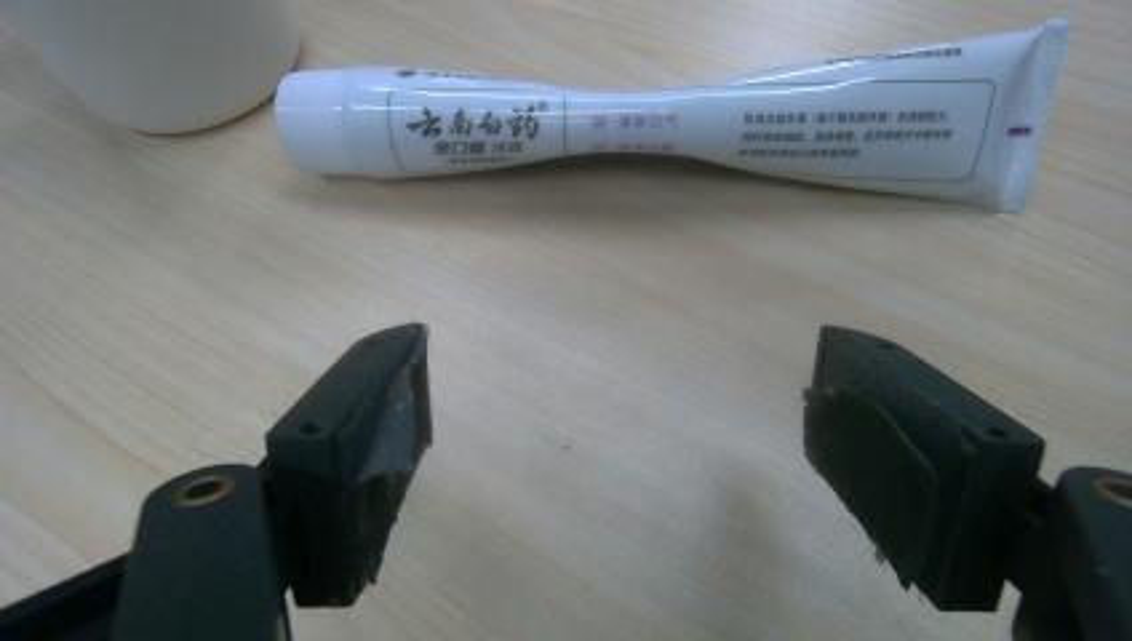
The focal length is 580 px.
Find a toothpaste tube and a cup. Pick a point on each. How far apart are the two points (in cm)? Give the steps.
Toothpaste tube: pixel (668, 126), depth ~ 14.0 cm
Cup: pixel (161, 62), depth ~ 15.6 cm
Difference in the image plane ~ 13.7 cm
Depth difference = 15.6 - 14.0 = 1.6 cm
Distance = sqrt(difference in the image plane**2 + depth difference**2) = sqrt(13.7**2 + 1.6**2) = 13.8 cm
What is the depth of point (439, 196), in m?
0.17
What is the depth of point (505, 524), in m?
0.12
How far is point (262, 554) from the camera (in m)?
0.05
